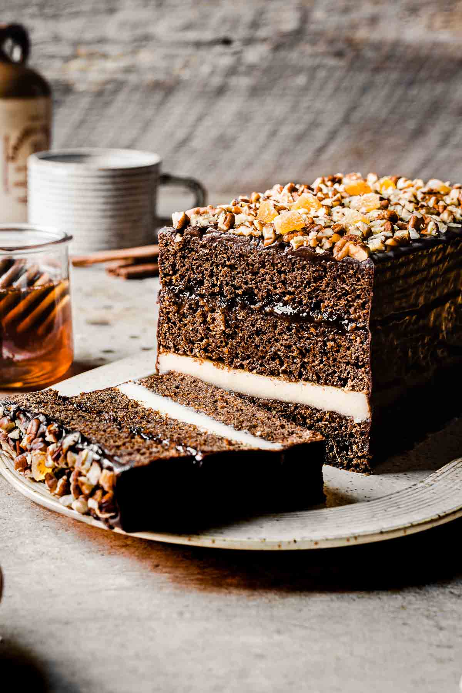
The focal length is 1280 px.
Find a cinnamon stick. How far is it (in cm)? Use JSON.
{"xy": [116, 255], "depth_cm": 82.2}
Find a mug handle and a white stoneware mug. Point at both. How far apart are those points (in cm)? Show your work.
Mug handle: at (183, 184), depth ≈ 89.1 cm
White stoneware mug: at (99, 195), depth ≈ 82.4 cm
Difference in the image plane ≈ 5.3 cm
Depth difference = 89.1 - 82.4 = 6.7 cm
Straight-line distance = √(difference in the image plane² + depth difference²) = √(5.3² + 6.7²) = 8.5 cm
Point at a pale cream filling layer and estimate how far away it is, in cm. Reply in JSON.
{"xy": [270, 385], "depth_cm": 60.2}
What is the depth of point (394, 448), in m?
0.599
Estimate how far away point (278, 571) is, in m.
0.518
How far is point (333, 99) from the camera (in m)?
0.972
